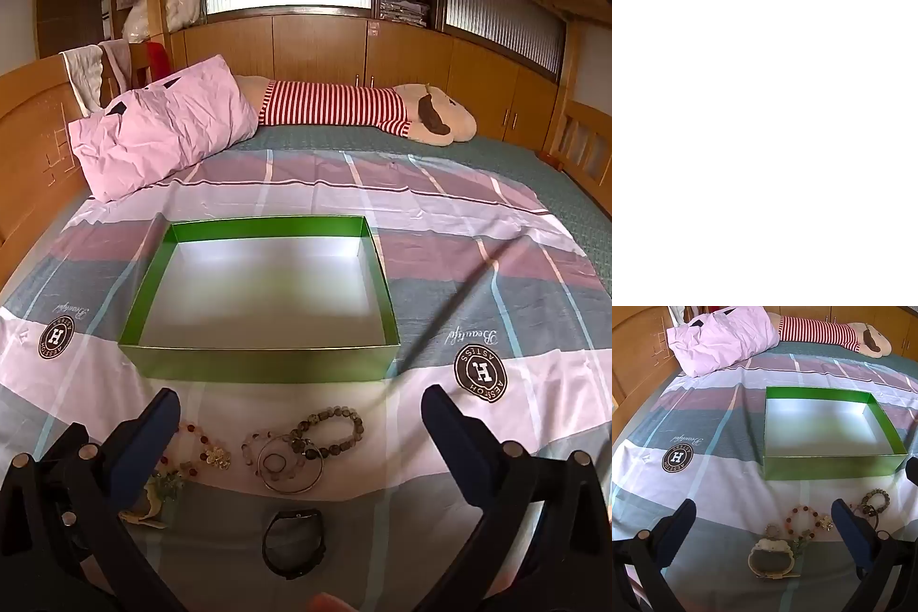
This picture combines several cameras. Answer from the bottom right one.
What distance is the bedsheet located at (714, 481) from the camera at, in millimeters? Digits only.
302
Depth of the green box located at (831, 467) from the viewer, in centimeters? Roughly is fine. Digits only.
26
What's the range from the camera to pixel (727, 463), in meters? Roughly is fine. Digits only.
0.33
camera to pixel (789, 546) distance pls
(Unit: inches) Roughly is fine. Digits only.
8
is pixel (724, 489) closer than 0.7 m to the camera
Yes
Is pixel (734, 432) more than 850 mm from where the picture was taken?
No
